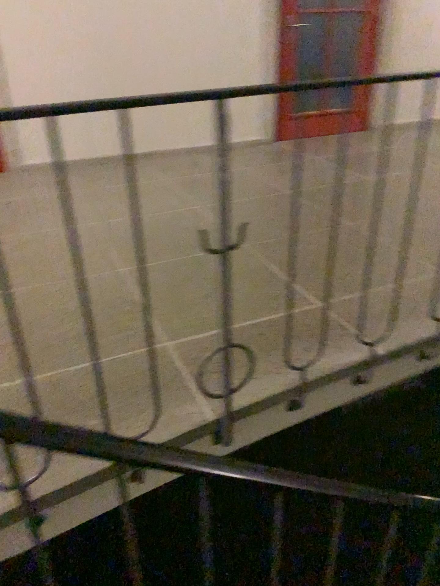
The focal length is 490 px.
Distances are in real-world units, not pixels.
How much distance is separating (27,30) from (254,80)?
180cm

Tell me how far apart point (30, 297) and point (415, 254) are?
6.06ft

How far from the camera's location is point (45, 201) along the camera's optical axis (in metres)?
3.48

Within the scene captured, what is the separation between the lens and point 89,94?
12.4ft

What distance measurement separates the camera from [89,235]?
2.74 meters

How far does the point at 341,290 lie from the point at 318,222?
834 millimetres

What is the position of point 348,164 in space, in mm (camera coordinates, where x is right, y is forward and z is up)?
(1024, 3848, 966)

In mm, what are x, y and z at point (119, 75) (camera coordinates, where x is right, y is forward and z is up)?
(-786, 3822, 1663)

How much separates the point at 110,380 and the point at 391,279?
1.32 metres

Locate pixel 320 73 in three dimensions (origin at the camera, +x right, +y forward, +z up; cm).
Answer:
(90, 430, 189)

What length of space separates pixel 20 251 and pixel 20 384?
3.95 feet

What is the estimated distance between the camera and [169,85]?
13.1ft

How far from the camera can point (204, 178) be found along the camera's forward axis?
3.55m

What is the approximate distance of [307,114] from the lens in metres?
4.55

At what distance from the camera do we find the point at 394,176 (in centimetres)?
355

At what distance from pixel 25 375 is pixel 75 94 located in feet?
9.22

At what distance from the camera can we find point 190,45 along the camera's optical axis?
398cm

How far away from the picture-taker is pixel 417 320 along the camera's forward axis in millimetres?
1882
